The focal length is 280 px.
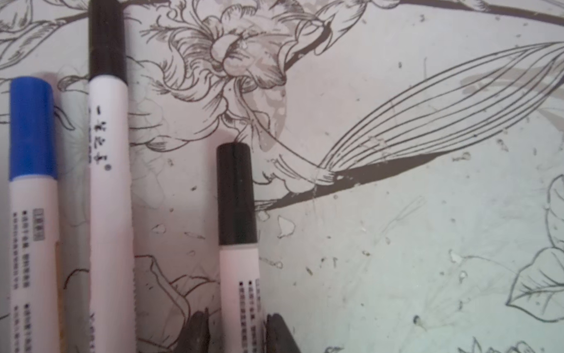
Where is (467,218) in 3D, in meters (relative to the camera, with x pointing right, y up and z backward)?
(0.076, -0.016, -0.134)

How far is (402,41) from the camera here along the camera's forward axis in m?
0.15

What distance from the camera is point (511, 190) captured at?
14.3 cm

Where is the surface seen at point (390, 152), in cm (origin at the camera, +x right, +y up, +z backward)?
(4.6, 1.0, -13.1)

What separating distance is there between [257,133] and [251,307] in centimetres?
6.2

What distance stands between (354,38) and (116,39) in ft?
0.35

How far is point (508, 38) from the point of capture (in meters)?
0.17

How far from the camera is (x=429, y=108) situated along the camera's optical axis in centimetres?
14.2

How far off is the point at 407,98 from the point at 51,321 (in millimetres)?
160

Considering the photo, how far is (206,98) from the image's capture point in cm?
11.3

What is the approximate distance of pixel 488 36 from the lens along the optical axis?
161 mm

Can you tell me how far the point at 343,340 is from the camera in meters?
0.11

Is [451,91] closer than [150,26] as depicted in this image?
No

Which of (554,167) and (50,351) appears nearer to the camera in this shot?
(50,351)

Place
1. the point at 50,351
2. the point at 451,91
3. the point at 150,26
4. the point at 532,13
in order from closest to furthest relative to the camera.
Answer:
the point at 50,351 → the point at 150,26 → the point at 451,91 → the point at 532,13

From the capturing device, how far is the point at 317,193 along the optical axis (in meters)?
0.12

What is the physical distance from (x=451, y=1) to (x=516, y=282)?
129 millimetres

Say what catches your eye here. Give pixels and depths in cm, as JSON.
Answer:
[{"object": "slim black-capped pen", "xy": [110, 185], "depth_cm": 8.5}, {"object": "straddled pen", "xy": [239, 272], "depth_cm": 9.3}, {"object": "blue-capped pen", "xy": [32, 229], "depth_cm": 7.7}]
